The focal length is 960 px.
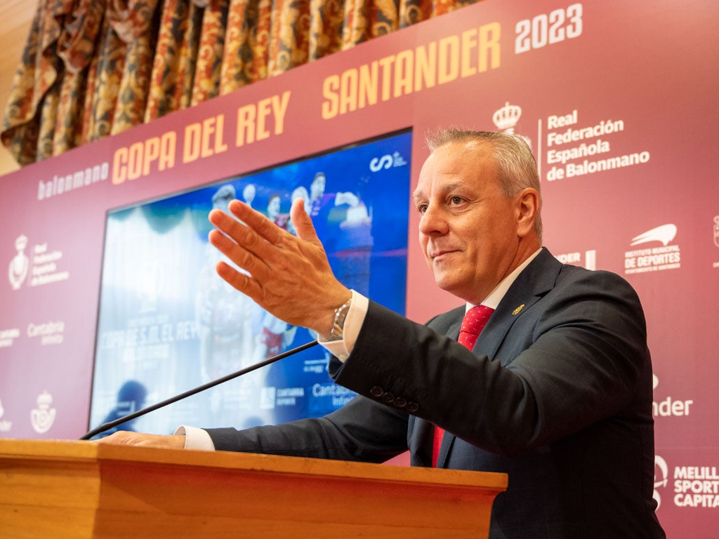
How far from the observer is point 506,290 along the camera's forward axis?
1855mm

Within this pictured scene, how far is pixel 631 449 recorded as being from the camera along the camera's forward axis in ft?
5.09

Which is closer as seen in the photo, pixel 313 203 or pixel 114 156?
pixel 313 203

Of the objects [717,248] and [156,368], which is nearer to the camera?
[717,248]

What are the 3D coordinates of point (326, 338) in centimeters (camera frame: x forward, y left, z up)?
(127, 4, -9)

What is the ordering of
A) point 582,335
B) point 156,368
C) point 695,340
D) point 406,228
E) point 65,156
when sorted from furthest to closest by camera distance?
1. point 65,156
2. point 156,368
3. point 406,228
4. point 695,340
5. point 582,335

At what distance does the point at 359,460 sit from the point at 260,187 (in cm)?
217

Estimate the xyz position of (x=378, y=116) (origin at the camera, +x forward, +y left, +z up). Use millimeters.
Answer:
(3592, -69, 571)

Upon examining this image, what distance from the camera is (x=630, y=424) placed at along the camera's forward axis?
1.57m

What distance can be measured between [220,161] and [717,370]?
8.14 ft

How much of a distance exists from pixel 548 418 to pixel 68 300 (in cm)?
398

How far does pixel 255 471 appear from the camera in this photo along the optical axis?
1111 millimetres

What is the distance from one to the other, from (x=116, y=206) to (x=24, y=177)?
3.44 feet

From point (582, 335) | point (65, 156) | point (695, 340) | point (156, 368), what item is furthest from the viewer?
point (65, 156)

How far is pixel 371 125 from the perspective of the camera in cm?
361

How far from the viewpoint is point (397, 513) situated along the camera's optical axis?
1227 millimetres

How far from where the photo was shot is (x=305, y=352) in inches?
144

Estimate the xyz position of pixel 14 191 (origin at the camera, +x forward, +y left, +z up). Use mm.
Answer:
(5506, 1999, 454)

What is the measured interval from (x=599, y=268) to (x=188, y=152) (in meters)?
2.27

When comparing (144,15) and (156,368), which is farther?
(144,15)

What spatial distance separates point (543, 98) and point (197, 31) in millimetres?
2895

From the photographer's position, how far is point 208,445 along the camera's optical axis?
5.59 ft

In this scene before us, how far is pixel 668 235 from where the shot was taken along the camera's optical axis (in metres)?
2.61
